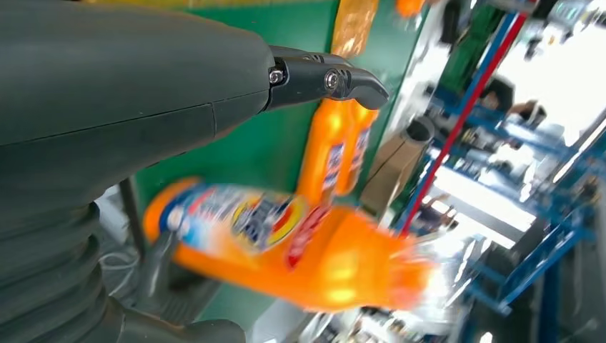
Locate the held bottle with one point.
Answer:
(286, 244)

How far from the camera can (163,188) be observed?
35.7 centimetres

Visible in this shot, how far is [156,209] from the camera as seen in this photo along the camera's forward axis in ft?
1.146
